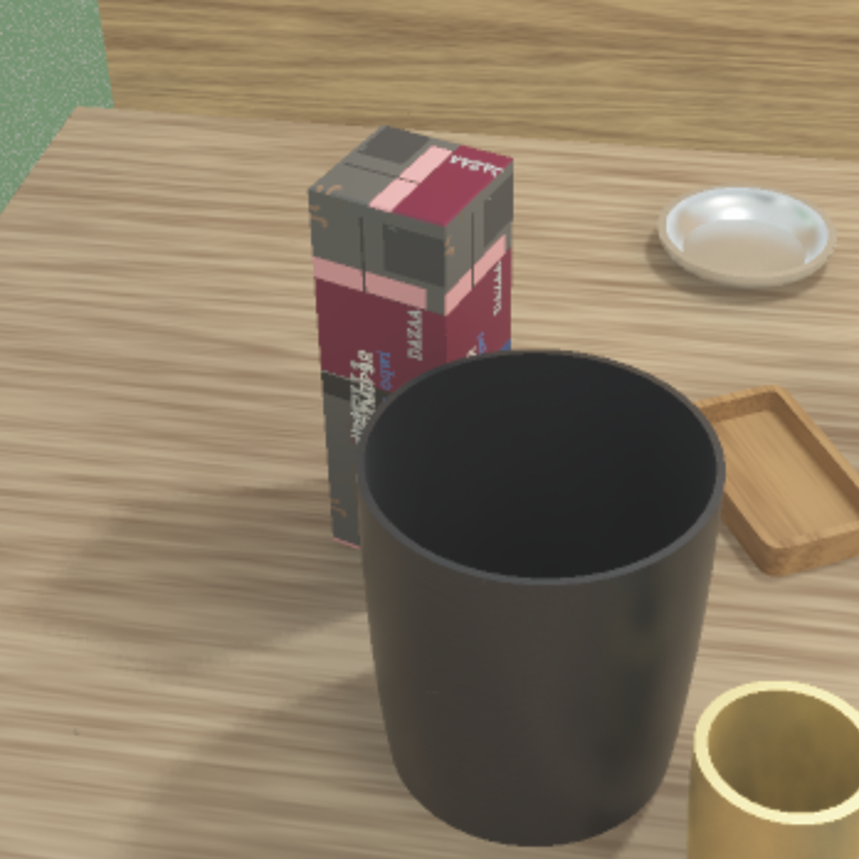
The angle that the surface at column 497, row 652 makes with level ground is 89 deg.
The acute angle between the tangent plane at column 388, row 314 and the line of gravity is 0 deg.
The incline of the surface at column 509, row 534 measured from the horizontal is 86 deg.
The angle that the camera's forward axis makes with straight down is 51 deg.
